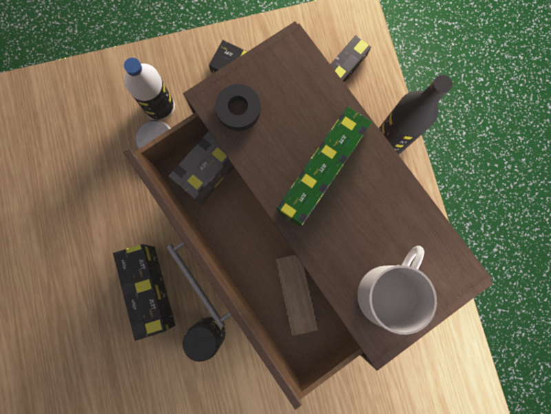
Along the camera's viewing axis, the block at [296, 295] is 73.5cm out.
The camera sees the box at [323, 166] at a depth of 64.2cm.
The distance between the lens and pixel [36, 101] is 98.2cm.
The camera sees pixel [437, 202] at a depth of 96.2cm.
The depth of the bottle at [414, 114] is 76.6cm.
